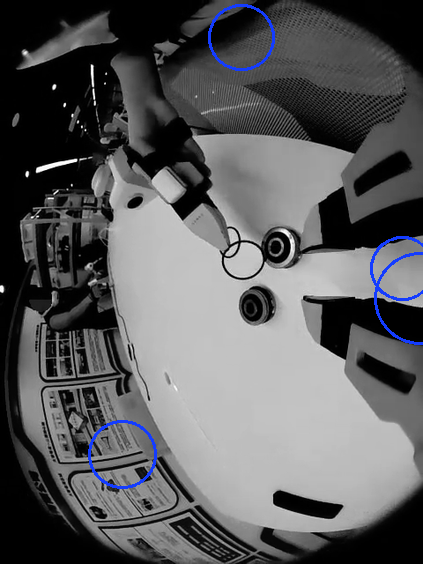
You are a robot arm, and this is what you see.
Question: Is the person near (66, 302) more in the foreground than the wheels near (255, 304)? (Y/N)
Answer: N

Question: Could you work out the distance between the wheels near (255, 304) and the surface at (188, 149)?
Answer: Approximately 7.7 inches

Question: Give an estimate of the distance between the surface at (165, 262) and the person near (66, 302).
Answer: Approximately 51.3 inches

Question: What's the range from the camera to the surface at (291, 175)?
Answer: Approximately 6.8 inches

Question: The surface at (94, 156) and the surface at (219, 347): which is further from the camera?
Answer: The surface at (94, 156)

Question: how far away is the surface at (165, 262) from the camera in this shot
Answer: Approximately 16.9 inches

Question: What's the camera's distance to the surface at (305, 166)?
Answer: Approximately 6.2 inches

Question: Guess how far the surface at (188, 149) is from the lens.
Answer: Approximately 7.0 inches

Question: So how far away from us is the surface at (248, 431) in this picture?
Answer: Approximately 9.2 inches

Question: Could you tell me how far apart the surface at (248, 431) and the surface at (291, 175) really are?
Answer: Approximately 15.0 inches

